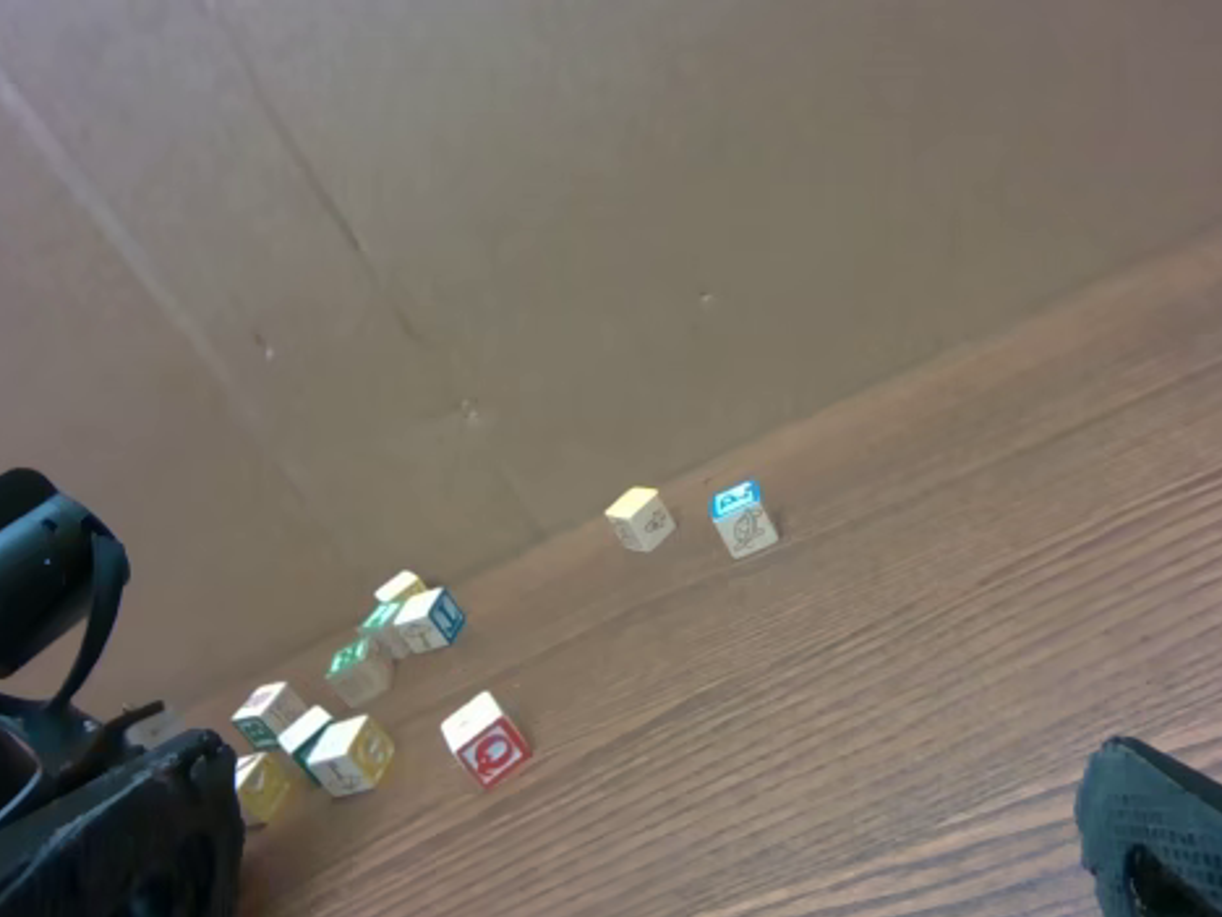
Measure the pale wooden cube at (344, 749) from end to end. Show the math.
Actual size ≈ 4.0 cm
Opposite edges: (326, 732), (376, 781)
Size in pixels = √((376 - 326)² + (781 - 732)²) = 70 px
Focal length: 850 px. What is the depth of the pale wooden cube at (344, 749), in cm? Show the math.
Depth = focal length · actual size / size in pixels = 850 · 4.0 / 70 = 48.6 cm
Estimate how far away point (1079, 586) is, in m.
0.355
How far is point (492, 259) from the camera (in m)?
0.579
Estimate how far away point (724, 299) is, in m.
0.597
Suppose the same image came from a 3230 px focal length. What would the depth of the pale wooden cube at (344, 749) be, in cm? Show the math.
Depth = focal length · actual size / size in pixels = 3230 · 4.0 / 70 = 184.6 cm
